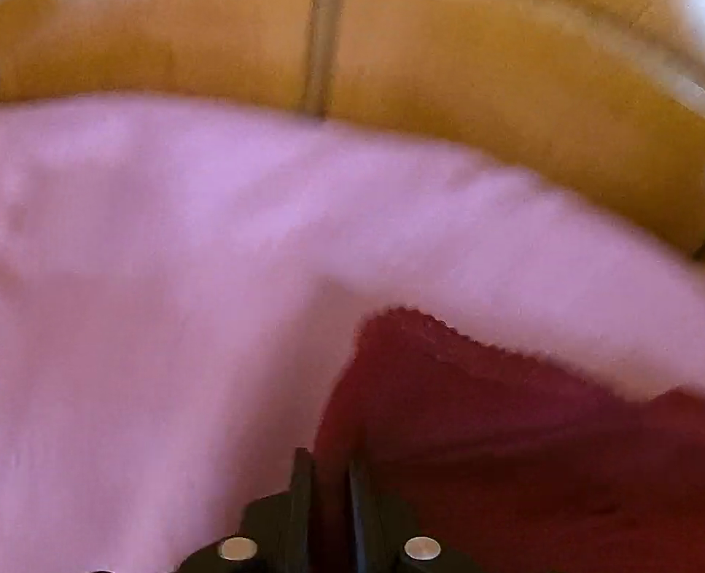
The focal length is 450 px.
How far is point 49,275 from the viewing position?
0.609 ft

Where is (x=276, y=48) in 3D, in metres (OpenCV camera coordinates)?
(-0.056, -0.190, 0.318)

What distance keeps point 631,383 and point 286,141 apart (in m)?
0.24

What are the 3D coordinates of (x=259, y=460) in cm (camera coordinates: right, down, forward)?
(-3.2, 5.9, 14.4)

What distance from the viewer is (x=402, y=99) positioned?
33.2 cm

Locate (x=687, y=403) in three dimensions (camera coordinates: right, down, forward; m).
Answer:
(0.163, 0.049, 0.168)

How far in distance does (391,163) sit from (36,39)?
1.244ft

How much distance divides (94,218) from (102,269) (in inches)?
1.62

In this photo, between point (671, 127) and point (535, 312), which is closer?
point (535, 312)

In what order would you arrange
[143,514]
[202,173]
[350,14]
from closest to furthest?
1. [143,514]
2. [202,173]
3. [350,14]

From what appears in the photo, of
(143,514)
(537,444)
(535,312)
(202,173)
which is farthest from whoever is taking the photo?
(202,173)

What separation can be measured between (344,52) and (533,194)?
172 mm

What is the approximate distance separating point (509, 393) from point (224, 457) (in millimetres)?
105

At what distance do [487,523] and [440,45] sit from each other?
304 millimetres

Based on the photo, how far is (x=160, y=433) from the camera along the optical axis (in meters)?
0.14

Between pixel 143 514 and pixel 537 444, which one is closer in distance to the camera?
pixel 143 514

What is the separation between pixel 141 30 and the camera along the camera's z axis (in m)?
0.31

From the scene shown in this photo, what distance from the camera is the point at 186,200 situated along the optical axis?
228 millimetres

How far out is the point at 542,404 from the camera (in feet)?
0.51

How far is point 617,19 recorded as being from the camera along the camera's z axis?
239 millimetres

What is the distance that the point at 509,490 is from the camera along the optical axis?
0.14 metres

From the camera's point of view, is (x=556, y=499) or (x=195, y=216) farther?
(x=195, y=216)

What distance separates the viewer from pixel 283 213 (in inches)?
9.01
